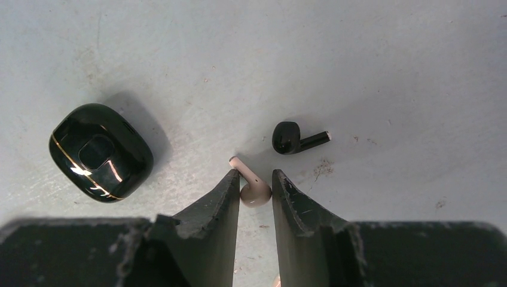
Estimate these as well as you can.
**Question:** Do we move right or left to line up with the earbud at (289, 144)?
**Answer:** right

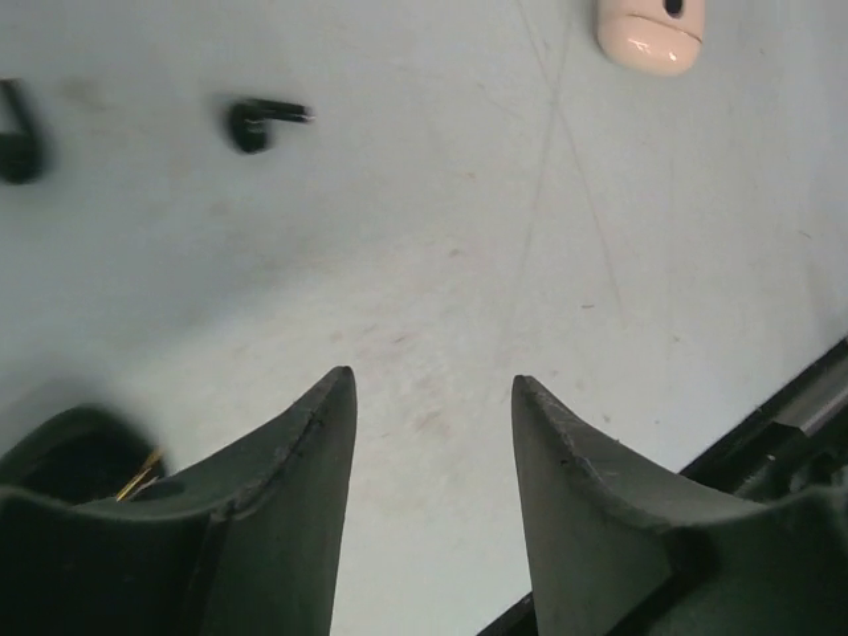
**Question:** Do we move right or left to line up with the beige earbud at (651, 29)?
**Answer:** right

